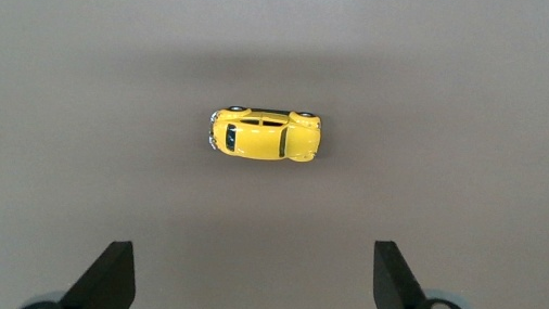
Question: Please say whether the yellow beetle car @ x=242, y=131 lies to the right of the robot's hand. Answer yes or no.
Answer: no

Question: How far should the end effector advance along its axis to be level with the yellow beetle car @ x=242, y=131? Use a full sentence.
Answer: Projected onto the approach axis, the distance from the fingertips to the yellow beetle car @ x=242, y=131 comes to 228 mm.

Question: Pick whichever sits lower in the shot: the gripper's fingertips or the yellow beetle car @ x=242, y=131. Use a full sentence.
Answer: In the shot, the gripper's fingertips appear lower than the yellow beetle car @ x=242, y=131.

